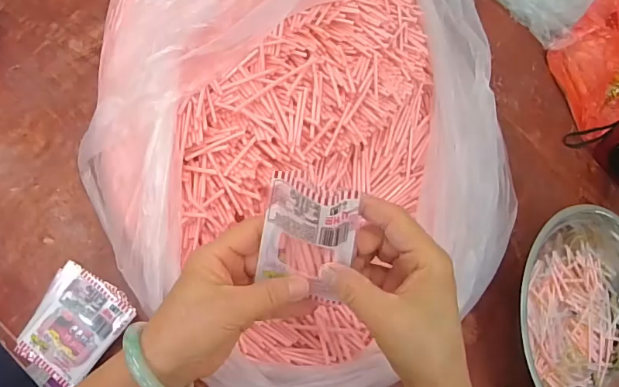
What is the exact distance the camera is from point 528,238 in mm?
546

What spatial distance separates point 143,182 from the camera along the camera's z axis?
38.8 centimetres

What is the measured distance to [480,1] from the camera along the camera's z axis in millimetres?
710

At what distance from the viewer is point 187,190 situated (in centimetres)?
42.5

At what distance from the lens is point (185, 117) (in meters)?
0.431

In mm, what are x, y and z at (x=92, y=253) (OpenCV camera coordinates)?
(-215, 63, 440)

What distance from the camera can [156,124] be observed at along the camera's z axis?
1.291ft

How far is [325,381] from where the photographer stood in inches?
15.10

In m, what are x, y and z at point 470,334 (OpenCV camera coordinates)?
(0.184, 0.151, 0.488)

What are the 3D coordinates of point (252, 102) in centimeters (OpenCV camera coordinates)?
(-5.3, -8.7, 45.0)

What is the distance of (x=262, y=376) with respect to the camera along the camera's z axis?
1.259ft

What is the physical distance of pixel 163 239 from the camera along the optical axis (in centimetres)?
38.3
